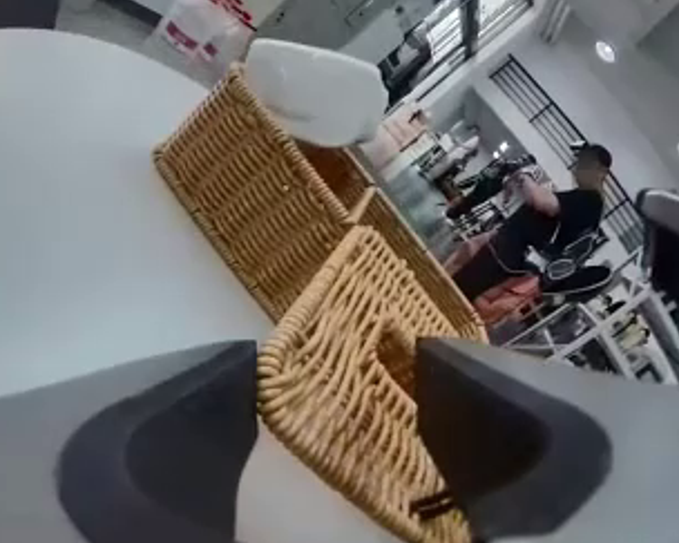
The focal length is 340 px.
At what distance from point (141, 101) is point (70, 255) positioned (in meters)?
0.166

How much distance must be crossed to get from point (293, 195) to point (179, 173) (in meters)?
0.087

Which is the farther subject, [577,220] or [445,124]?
[445,124]

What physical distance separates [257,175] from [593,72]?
6054 mm

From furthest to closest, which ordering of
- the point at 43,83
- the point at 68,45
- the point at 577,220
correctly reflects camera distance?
the point at 577,220, the point at 68,45, the point at 43,83

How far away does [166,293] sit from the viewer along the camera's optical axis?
189 millimetres

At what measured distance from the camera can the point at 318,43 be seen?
217.6cm

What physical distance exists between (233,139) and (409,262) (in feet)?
0.695

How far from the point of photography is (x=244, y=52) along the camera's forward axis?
5.756 feet

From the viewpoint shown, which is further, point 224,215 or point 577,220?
point 577,220

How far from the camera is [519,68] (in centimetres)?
425.4

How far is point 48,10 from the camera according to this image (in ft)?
1.260

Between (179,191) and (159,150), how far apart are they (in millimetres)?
35

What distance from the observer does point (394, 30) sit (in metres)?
2.462

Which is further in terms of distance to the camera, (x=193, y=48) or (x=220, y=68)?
(x=220, y=68)

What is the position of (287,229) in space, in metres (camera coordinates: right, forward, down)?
(-0.034, 0.215, -0.027)

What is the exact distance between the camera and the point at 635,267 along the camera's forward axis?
7.313ft

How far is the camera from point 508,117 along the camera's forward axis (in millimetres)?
4491

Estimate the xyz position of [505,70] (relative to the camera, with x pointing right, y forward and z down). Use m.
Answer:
(2.701, 4.322, -3.024)

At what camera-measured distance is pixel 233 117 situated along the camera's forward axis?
19.0cm

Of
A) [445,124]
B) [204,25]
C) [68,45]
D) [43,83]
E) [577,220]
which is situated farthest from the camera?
[445,124]

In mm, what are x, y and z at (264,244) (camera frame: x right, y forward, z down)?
(-50, 223, -17)

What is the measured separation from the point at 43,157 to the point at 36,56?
9.2cm
